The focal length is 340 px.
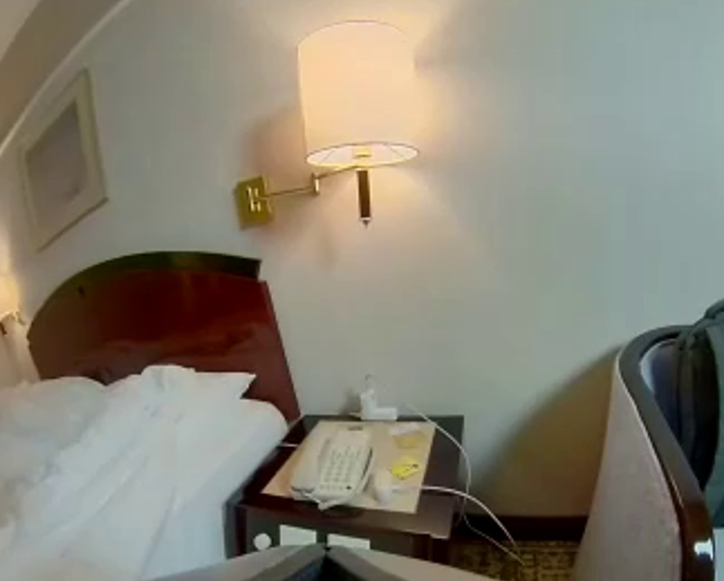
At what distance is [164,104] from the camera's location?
1.03 m

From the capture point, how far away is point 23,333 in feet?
5.43

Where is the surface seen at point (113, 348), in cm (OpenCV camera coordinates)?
(-114.5, 22.1, 130.6)

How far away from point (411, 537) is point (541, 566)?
69.2 cm

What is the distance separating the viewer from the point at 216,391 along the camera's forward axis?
95.3 cm

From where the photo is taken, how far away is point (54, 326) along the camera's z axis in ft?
4.80

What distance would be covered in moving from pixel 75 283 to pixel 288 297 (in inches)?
47.10

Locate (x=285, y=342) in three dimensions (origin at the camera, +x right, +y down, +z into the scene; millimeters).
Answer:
(-241, 159, 1043)

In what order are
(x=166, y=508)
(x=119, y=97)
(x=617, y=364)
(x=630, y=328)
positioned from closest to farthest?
(x=166, y=508)
(x=617, y=364)
(x=630, y=328)
(x=119, y=97)

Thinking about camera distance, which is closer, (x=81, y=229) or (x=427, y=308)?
(x=427, y=308)

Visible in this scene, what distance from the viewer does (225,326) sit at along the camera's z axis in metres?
1.08

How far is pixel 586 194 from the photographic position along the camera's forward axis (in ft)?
2.47

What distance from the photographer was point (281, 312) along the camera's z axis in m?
1.03

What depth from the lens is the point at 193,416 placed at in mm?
819

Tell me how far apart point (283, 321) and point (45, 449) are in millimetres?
836

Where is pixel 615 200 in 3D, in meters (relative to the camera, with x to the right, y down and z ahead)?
(0.594, -0.235, 0.734)

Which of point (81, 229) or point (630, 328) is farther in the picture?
point (81, 229)

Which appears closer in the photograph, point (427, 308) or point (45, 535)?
point (45, 535)

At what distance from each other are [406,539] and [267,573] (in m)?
0.58

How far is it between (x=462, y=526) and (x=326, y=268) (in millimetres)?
966

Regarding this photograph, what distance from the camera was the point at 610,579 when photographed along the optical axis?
41.9 cm

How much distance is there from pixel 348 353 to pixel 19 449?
3.731ft

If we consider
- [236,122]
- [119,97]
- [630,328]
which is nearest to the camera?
[630,328]
